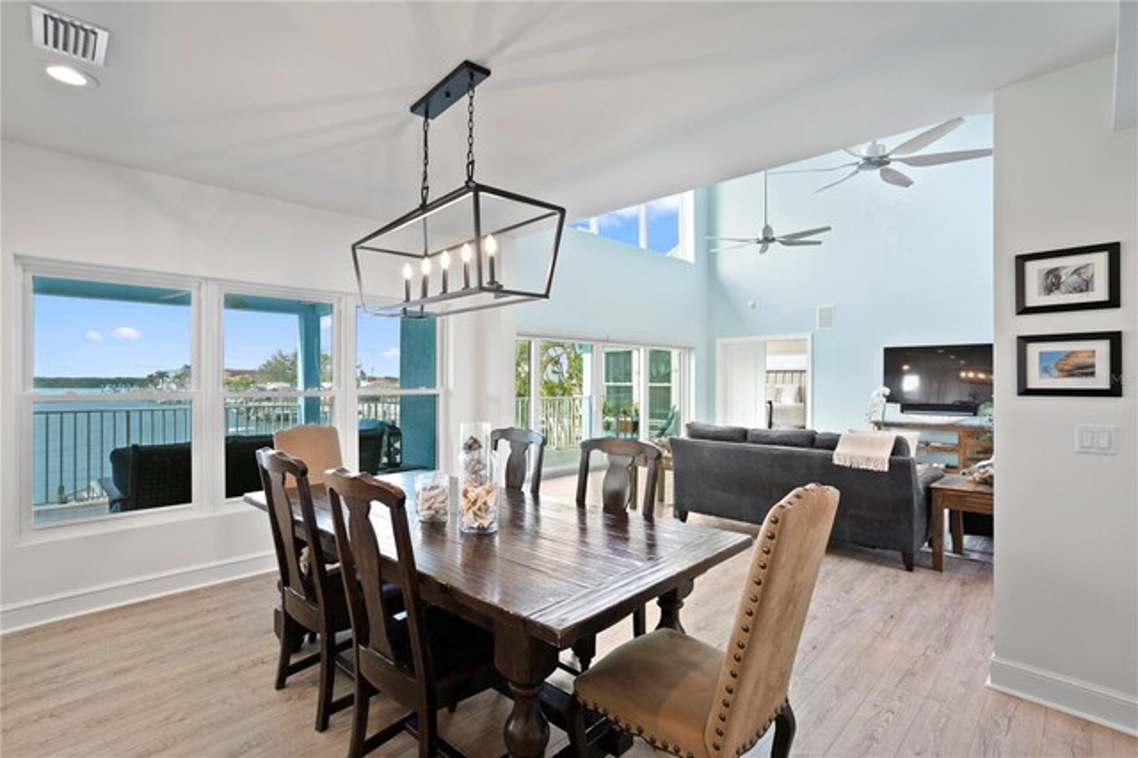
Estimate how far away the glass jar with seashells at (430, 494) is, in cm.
244.1
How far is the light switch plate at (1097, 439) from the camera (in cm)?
223.6
